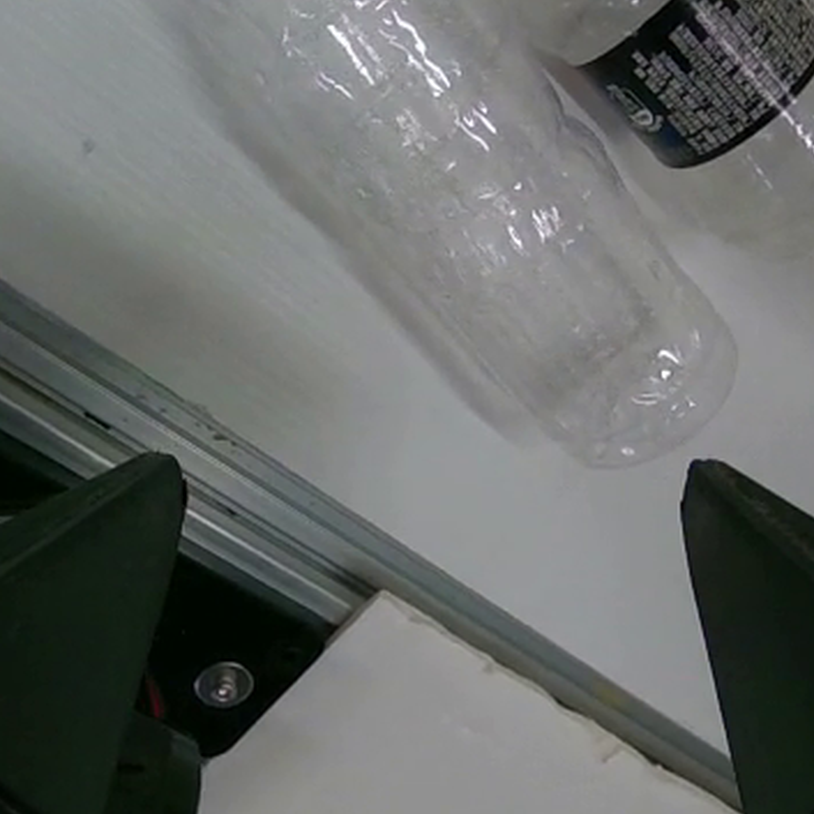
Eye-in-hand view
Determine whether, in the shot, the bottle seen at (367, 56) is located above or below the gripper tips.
above
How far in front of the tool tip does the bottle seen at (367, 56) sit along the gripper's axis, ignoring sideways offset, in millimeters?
about 106 millimeters
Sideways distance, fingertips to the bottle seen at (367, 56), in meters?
0.017 meters to the left
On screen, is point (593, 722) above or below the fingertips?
below
